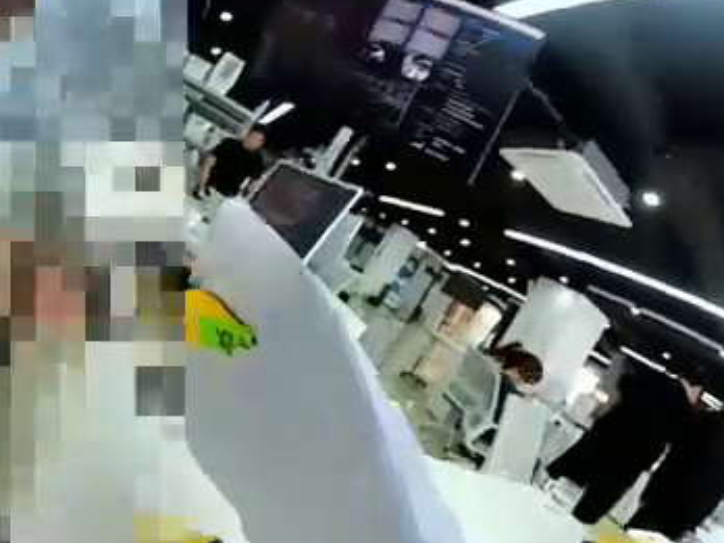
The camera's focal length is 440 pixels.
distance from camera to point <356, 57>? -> Roughly 84.2 cm.
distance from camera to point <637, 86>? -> Roughly 214.6 cm.
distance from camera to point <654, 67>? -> Roughly 191.5 cm.
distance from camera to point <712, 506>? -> Roughly 159.6 cm.
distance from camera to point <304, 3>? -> Roughly 88.4 cm.
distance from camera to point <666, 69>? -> Roughly 185.4 cm.
